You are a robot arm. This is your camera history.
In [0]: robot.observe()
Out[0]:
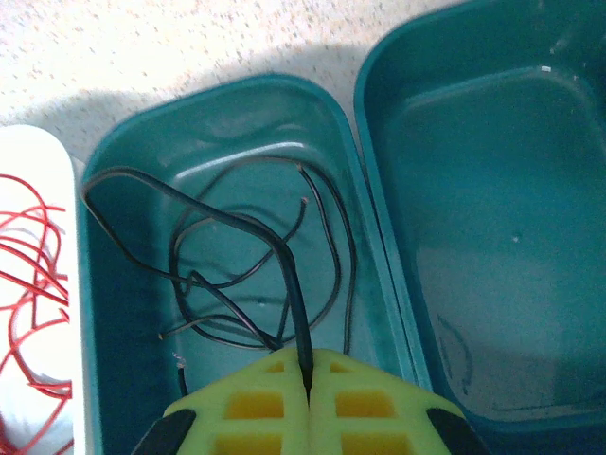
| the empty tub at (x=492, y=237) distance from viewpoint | 230 millimetres |
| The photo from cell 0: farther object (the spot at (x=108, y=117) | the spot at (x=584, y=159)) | the spot at (x=108, y=117) |
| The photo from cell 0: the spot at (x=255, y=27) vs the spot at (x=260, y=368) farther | the spot at (x=255, y=27) |
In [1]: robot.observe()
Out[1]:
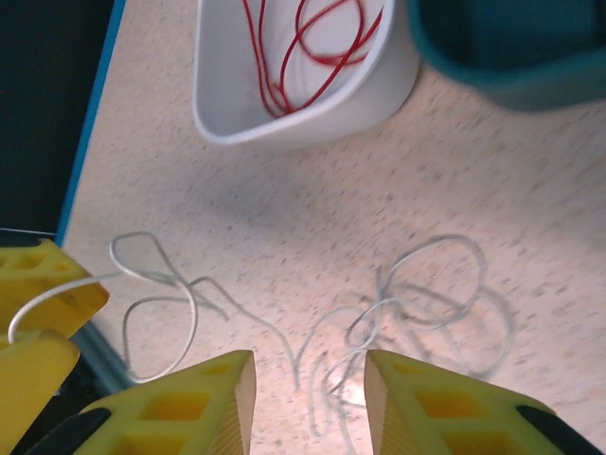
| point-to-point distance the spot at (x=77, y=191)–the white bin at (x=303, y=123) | 510 millimetres |
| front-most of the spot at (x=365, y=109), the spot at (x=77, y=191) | the spot at (x=365, y=109) |
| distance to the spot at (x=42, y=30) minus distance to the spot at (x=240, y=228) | 225 millimetres |
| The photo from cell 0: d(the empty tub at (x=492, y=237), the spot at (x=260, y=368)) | 199 millimetres |
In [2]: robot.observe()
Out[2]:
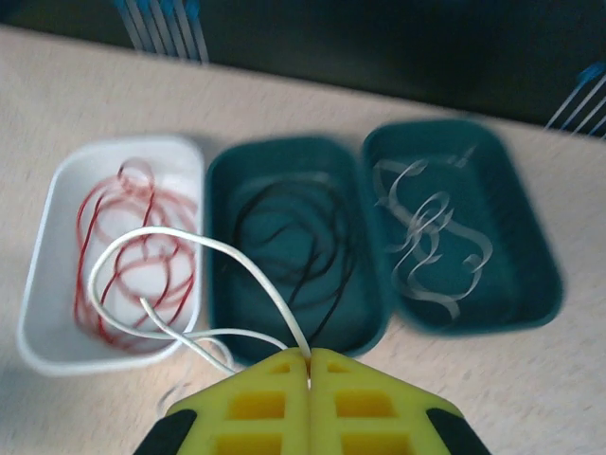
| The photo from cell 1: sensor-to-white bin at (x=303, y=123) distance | 212 millimetres |
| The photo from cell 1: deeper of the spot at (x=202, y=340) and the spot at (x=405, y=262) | the spot at (x=202, y=340) |
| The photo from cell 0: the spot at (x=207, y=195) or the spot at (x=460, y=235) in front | the spot at (x=460, y=235) |
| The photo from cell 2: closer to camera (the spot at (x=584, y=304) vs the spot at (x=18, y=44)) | the spot at (x=584, y=304) |
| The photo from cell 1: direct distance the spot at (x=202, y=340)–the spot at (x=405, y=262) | 207 millimetres |
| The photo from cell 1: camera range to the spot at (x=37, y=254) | 147 millimetres |
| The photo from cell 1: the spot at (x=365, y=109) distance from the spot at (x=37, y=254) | 176 millimetres |
